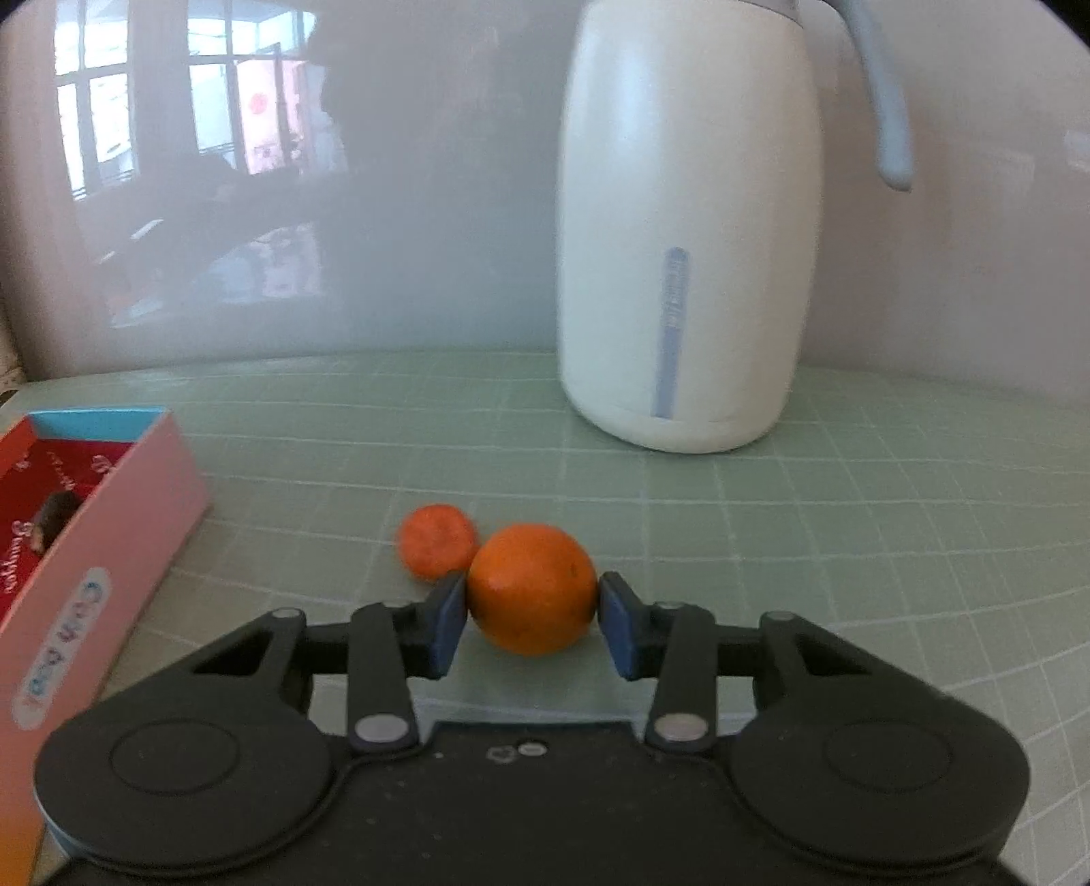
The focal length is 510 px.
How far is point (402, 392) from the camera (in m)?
0.301
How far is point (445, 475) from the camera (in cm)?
23.8
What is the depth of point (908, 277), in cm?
27.2
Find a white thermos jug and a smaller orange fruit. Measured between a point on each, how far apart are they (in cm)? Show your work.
White thermos jug: pixel (687, 240), depth ≈ 17.8 cm
Smaller orange fruit: pixel (434, 541), depth ≈ 17.9 cm
Offset across the image ≈ 14.9 cm
Depth offset = 17.9 - 17.8 = 0.1 cm
Distance = sqrt(offset across the image^2 + depth offset^2) = sqrt(14.9^2 + 0.1^2) = 14.9 cm
